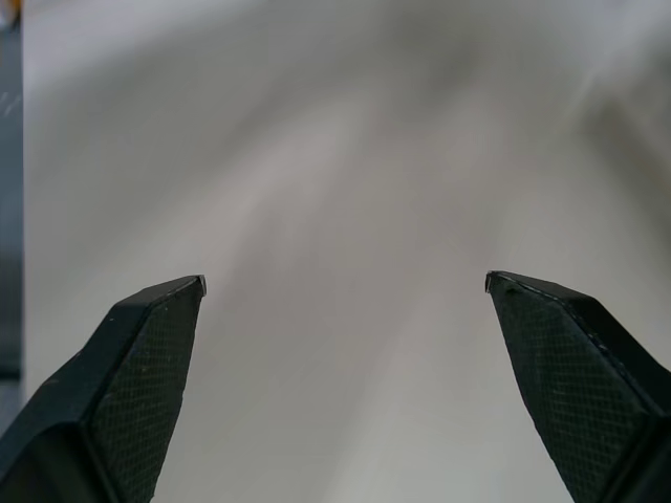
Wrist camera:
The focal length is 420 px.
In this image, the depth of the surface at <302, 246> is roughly 17.6 cm.
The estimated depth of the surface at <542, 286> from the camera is 8.4 cm.
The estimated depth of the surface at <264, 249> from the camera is 17.5 cm.
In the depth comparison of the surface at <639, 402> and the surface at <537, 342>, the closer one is the surface at <639, 402>.
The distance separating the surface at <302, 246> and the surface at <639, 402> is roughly 13.3 cm.
